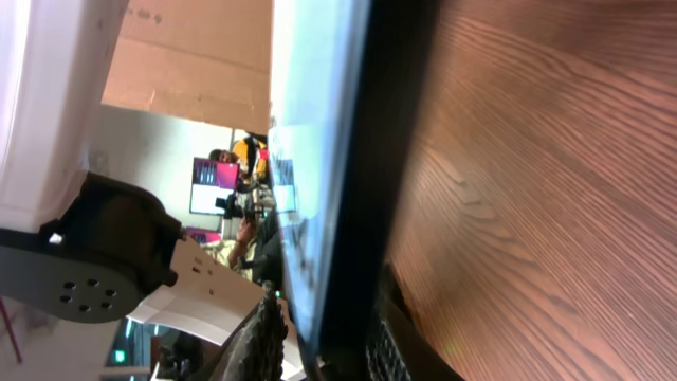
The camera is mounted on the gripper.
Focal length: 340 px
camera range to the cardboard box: 77 cm.
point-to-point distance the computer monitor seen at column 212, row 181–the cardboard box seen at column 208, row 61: 323 cm.
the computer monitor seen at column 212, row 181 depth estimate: 380 cm.
